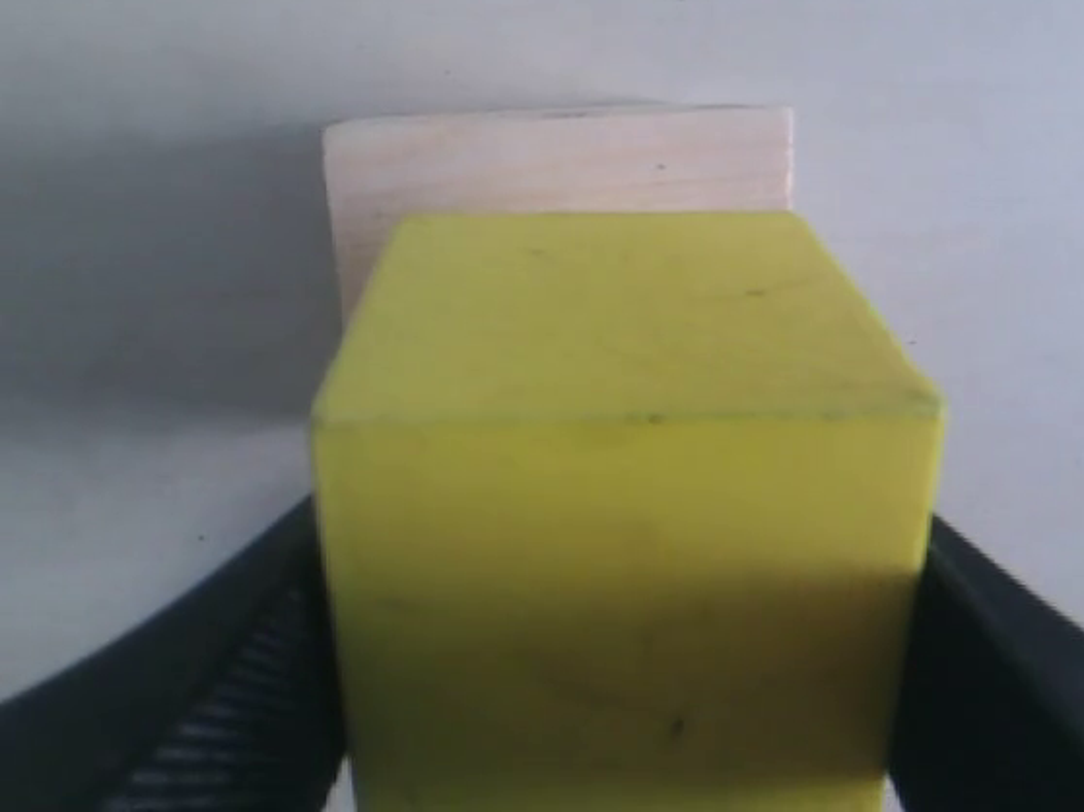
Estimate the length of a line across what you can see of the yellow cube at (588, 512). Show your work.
Real span ≈ 5.5 cm
Edges: (319, 512), (927, 512)
Apparent span = 927 − 319 = 608 px
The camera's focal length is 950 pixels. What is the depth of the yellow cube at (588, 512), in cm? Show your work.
Distance = focal length × real span ÷ apparent span = 950 × 5.5 ÷ 608 = 8.6 cm
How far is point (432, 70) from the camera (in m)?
0.227
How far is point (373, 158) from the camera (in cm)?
15.4
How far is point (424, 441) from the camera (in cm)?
8.2
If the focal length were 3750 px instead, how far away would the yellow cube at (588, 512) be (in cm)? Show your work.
Distance = focal length × real span ÷ apparent span = 3750 × 5.5 ÷ 608 = 33.9 cm
